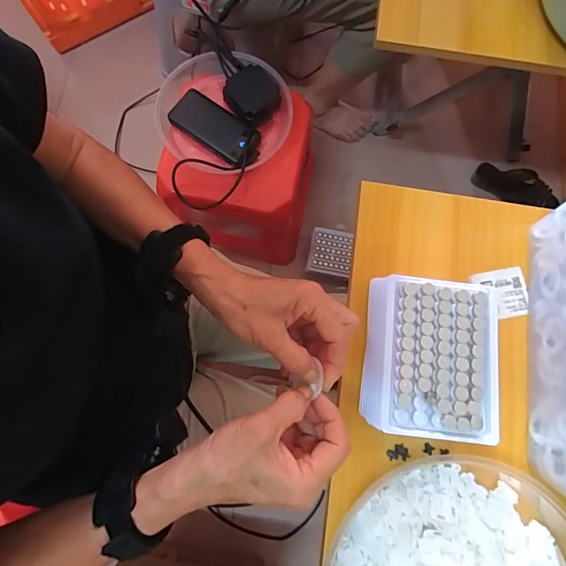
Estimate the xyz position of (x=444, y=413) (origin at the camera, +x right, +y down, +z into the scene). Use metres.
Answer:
(0.133, 0.106, 0.336)

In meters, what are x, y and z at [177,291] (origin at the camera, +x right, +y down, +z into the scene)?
(-0.092, 0.006, 0.334)

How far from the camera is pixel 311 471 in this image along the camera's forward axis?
0.891 ft

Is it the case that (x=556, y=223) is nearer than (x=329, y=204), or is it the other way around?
(x=556, y=223)

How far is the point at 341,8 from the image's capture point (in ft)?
2.037

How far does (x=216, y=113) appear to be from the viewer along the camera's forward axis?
0.629m

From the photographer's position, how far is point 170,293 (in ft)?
1.088

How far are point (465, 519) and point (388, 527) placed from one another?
0.070m

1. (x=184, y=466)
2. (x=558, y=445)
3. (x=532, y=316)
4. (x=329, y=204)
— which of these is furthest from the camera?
(x=329, y=204)

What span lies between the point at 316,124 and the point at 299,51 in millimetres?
247

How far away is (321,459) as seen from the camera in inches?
10.92

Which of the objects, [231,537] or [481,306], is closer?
[481,306]

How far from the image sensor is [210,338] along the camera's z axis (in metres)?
0.509

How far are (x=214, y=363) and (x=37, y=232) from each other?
0.352 meters

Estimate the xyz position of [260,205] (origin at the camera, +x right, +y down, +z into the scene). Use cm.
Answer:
(-3.9, -13.6, 65.6)

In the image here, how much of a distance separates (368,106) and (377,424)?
88.8 cm

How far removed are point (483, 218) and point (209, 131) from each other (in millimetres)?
437

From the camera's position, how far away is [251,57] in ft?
2.064

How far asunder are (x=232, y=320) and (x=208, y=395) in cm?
27.0

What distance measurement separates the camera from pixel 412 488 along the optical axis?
36.3 cm

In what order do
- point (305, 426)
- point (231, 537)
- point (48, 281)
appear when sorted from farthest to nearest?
point (231, 537) > point (305, 426) > point (48, 281)

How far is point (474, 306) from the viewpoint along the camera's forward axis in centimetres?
35.0

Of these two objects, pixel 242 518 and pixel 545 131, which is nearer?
pixel 242 518
